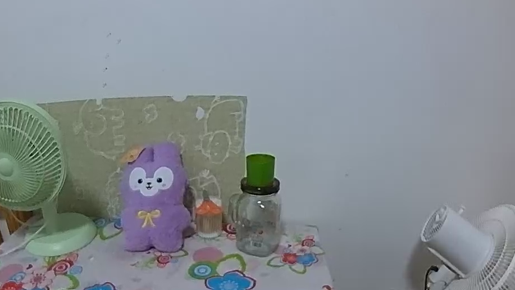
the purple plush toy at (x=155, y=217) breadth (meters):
0.125
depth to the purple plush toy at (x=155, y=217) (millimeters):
668
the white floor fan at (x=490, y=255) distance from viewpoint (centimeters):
58.0
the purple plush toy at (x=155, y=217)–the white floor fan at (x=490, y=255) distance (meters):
0.712
